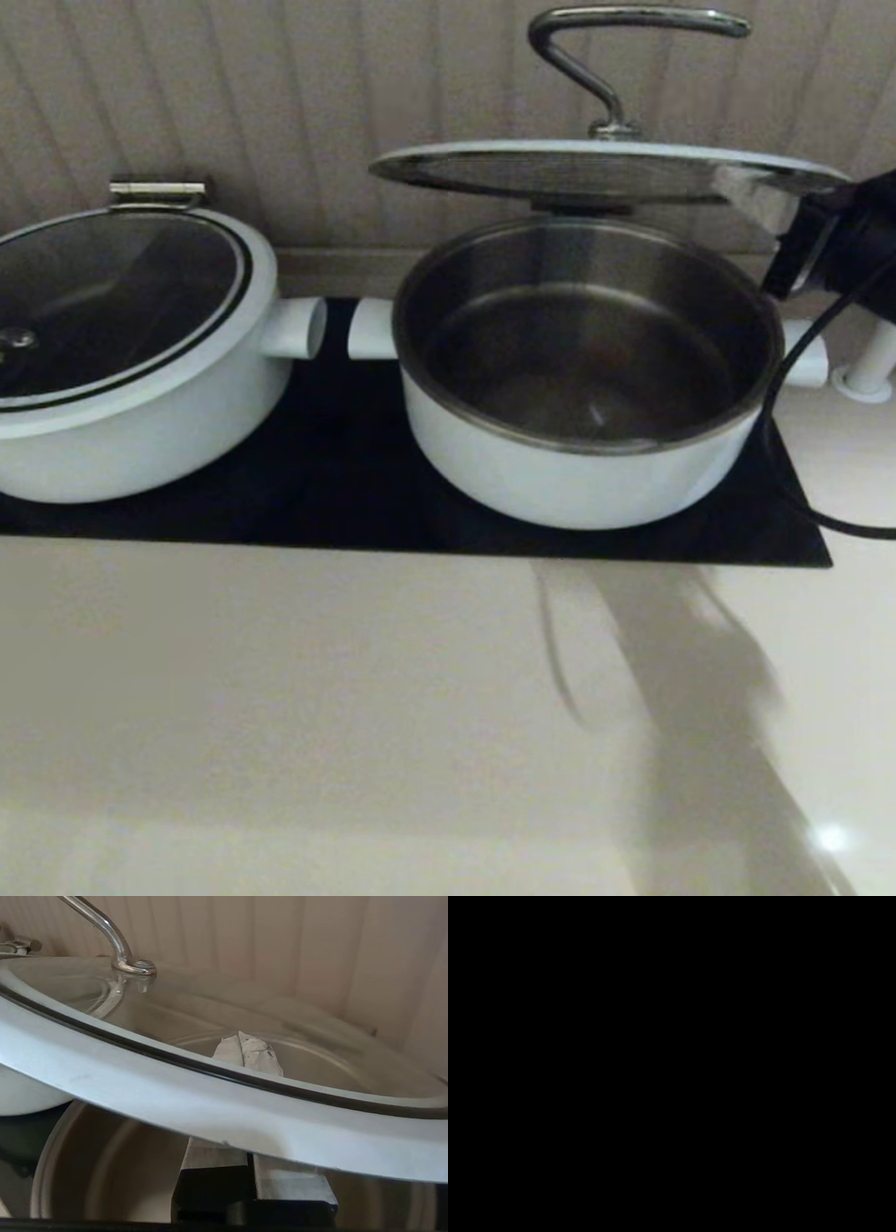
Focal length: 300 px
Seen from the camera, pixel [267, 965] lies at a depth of 0.458 meters.
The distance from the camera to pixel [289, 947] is 0.423 meters.
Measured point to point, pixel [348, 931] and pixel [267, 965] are 0.125 meters apart.
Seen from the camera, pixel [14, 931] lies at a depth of 0.955 meters.
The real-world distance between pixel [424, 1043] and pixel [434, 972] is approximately 0.086 meters.
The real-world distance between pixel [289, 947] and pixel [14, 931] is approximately 0.979 meters.
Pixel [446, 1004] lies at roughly 0.341 meters from the camera.
